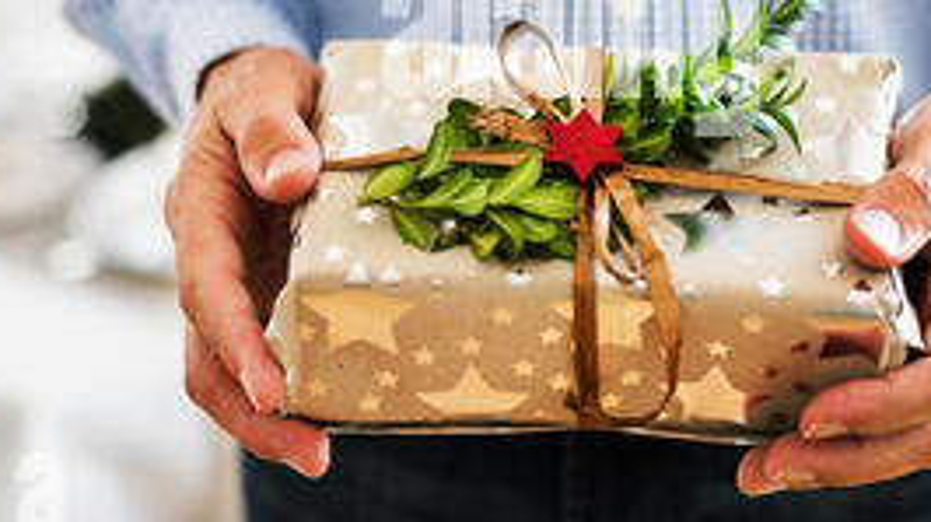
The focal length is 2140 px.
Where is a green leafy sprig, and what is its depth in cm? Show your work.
Position in the image: (645, 138)
Edges: (397, 225), (817, 8)
Size in pixels = √((817 - 397)² + (225 - 8)²) = 473 px
Physical size ≈ 21.5 cm
Distance = focal length · physical size / size in pixels = 2140 · 21.5 / 473 = 97.3 cm
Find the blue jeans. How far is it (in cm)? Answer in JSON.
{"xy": [635, 506], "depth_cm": 115.1}
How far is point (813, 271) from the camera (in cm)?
94.8
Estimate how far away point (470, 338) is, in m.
0.954
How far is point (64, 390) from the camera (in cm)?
155.8
